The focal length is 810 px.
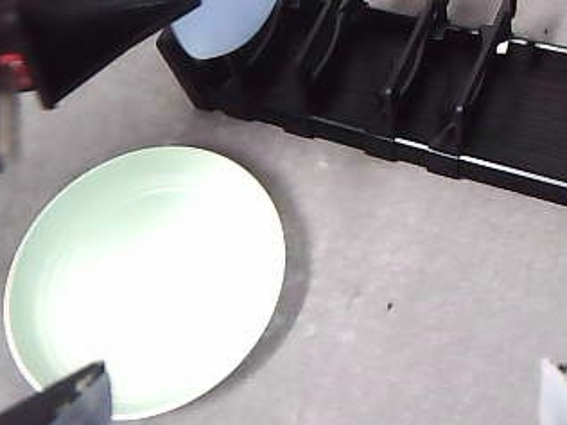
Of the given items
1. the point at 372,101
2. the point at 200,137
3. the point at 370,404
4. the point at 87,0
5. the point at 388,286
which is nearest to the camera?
the point at 87,0

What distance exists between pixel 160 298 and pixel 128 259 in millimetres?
43

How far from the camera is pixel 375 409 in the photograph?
1.626 feet

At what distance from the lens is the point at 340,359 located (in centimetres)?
51.6

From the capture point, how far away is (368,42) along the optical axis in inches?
24.02

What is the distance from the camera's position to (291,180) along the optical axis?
0.588 metres

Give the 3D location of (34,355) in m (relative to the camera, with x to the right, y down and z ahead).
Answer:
(-0.168, 0.098, 0.563)

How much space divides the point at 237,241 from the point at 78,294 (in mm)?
121

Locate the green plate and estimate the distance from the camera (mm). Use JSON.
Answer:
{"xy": [146, 273], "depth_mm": 582}

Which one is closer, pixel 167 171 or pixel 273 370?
pixel 273 370

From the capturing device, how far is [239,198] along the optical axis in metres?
0.586

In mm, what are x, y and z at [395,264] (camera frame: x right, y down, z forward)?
(75, 35, 536)

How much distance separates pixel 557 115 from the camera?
0.545m

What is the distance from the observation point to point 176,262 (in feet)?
1.901

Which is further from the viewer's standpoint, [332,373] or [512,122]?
[512,122]

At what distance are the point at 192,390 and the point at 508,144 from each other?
0.267 meters

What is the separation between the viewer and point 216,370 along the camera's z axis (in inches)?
20.98

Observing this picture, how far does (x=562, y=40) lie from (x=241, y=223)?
26.9 centimetres
